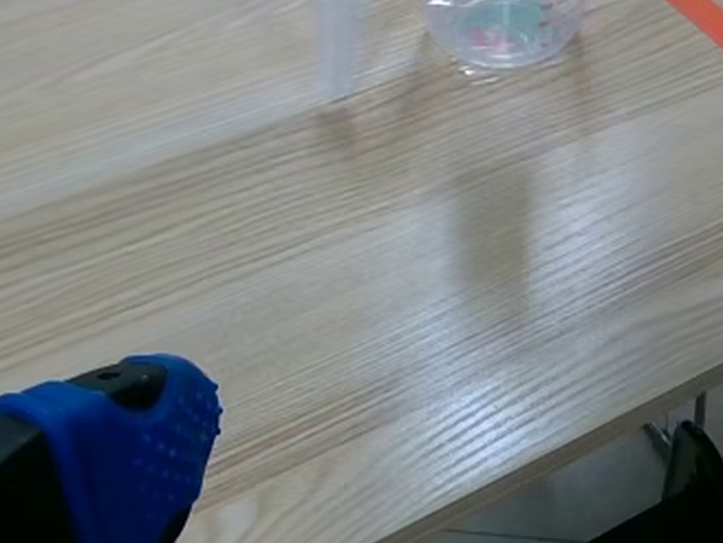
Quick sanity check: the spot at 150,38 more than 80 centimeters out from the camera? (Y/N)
N
